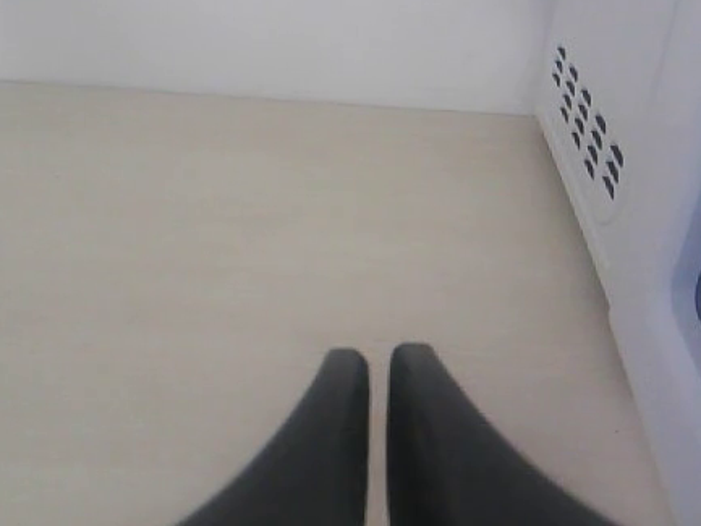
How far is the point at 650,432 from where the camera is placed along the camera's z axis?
0.872 ft

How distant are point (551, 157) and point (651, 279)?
0.165m

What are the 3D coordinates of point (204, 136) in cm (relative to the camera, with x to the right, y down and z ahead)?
(-7.9, -6.9, 43.4)

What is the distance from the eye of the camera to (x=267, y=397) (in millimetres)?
273

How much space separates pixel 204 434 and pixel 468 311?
0.375ft

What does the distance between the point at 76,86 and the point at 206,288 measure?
0.722 ft

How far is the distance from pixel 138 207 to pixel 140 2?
5.67 inches

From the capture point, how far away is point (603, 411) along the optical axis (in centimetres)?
27.3

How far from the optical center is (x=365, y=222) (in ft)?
1.206

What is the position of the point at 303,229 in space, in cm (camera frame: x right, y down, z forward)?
(-2.1, -1.5, 36.0)

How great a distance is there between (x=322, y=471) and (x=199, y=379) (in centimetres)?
20.5

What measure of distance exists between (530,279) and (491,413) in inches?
3.33

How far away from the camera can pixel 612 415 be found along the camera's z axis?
0.895ft

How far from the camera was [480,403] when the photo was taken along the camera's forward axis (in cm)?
27.2

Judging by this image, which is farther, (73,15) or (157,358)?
(73,15)

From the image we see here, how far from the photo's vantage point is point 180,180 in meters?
0.393

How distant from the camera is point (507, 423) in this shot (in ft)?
0.874

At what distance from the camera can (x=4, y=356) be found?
0.285m

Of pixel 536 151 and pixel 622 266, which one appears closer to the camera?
pixel 622 266

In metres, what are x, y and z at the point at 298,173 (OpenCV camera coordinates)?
(-0.026, -0.045, 0.403)

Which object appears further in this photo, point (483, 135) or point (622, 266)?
point (483, 135)
